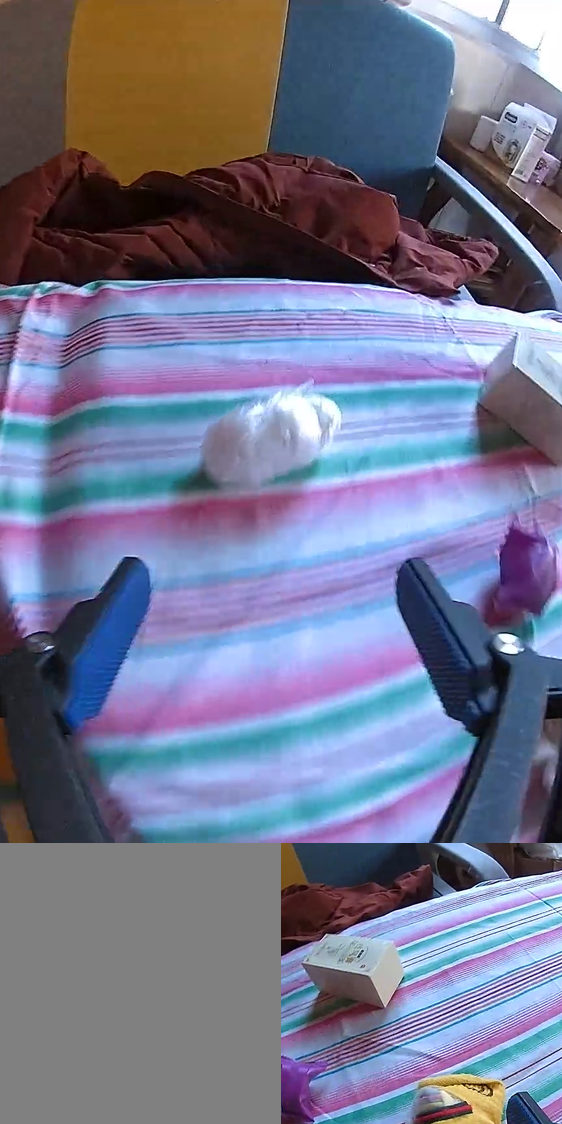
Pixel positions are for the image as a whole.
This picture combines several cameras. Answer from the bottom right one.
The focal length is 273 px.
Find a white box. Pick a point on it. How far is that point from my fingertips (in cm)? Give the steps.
Where the fingertips would meet: at (395, 1088), depth ≈ 12.9 cm
White box: at (352, 969), depth ≈ 26.4 cm
Ahead = object depth - fingertip depth = 26.4 - 12.9 = 13.5 cm
Right of the fingertips ≈ -4.0 cm
Down from the fingertips ≈ -7.9 cm
Total distance = sqrt(ahead^2 + right^2 + down^2) = sqrt(13.5^2 + (-4.0)^2 + (-7.9)^2) = 16.1 cm
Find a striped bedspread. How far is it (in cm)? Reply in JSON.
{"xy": [549, 978], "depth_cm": 25.6}
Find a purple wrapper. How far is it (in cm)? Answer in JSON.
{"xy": [295, 1086], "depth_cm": 21.9}
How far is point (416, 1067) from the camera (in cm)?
23.6
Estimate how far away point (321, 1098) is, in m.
0.238
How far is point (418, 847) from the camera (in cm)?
78.5
